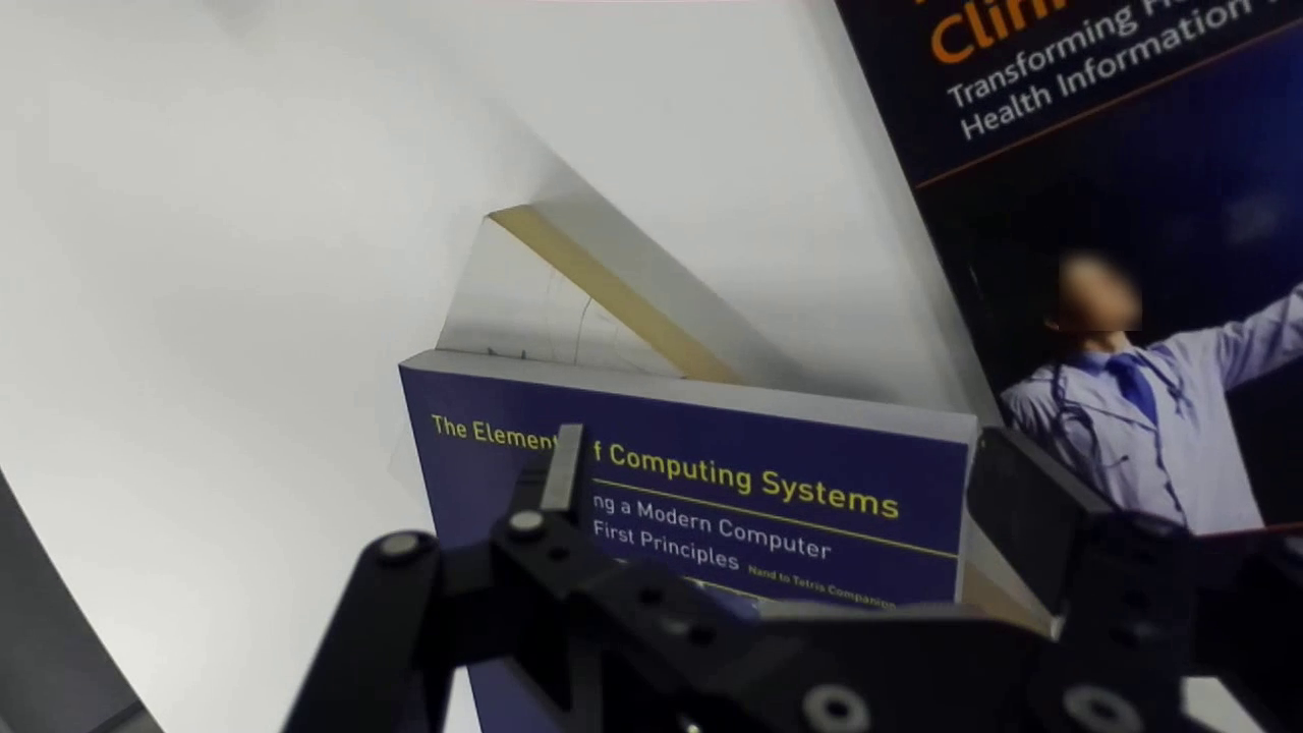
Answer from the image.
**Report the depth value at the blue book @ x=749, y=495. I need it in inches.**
Approx. 8.4 inches

